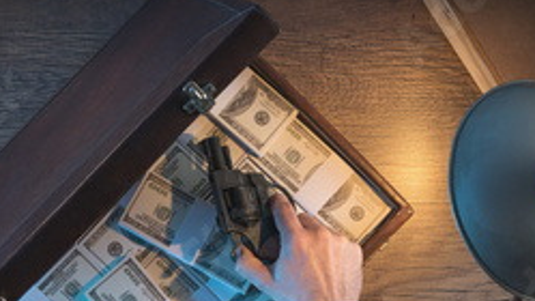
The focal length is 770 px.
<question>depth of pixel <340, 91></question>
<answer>about 88.9 cm</answer>
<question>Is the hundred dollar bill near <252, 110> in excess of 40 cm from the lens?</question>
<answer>yes</answer>
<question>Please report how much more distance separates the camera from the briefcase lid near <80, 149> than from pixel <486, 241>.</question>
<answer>about 12.1 cm</answer>
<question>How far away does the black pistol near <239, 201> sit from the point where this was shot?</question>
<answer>about 72.0 cm</answer>
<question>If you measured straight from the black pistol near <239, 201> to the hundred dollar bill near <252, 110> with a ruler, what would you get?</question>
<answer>about 11.5 cm</answer>
